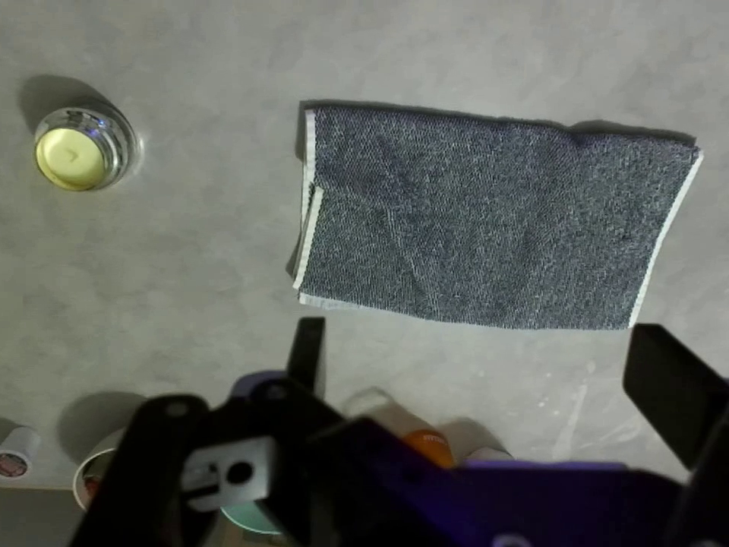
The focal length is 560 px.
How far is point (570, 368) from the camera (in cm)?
74.3
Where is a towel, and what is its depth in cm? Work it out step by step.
Position in the image: (492, 229)
Edge pixels: (302, 204), (665, 234)
Apparent size = sqrt((665 - 302)^2 + (234 - 204)^2) = 364 px
Physical size ≈ 41.8 cm
Distance = focal length * physical size / apparent size = 560 * 41.8 / 364 = 64.3 cm
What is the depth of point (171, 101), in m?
0.52
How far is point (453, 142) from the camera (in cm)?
55.7
